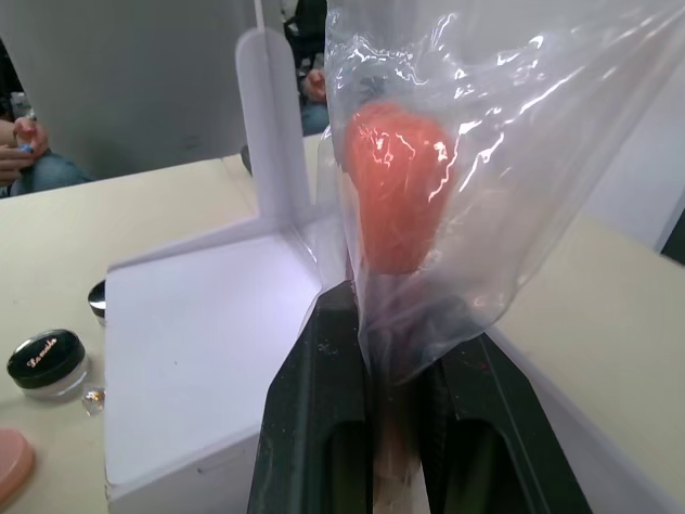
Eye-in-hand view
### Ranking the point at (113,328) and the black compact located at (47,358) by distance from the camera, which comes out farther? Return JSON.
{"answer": "black compact located at (47,358)"}

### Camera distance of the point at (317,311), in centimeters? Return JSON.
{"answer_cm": 7.1}

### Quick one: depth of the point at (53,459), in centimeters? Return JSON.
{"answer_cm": 29.3}

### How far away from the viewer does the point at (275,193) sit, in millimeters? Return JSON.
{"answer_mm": 295}

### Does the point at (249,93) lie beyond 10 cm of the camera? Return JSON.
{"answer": true}

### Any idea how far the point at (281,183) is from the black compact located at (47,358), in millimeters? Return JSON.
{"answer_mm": 235}

